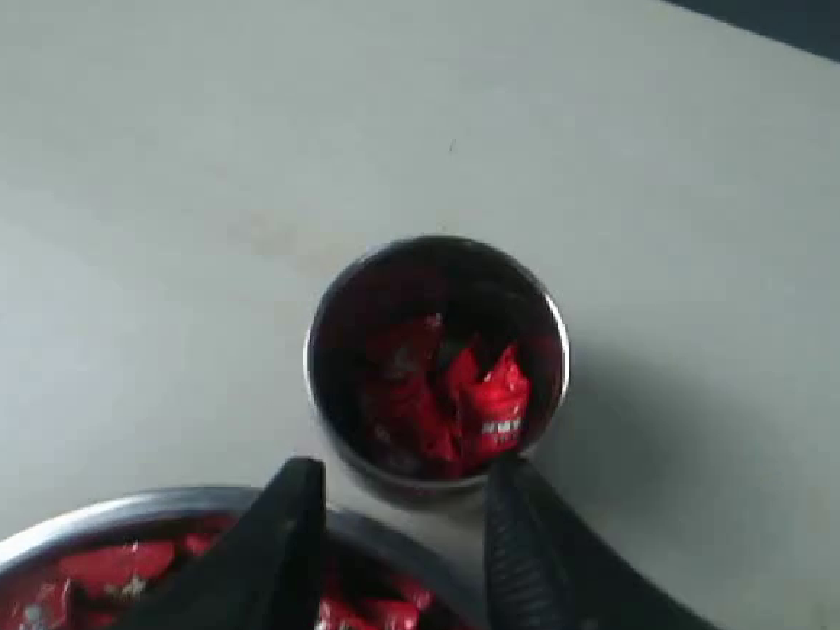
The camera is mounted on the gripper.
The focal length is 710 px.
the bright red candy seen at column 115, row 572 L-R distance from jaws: 0.084 metres left
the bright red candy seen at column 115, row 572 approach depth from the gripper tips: 0.068 metres
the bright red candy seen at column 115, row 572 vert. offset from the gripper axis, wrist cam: 0.069 metres down
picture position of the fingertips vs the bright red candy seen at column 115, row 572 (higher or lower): higher
